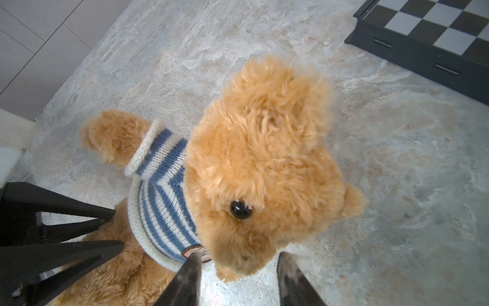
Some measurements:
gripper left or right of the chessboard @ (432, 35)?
left

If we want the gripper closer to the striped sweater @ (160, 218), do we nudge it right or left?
left

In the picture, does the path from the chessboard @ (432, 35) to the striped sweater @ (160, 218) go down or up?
down

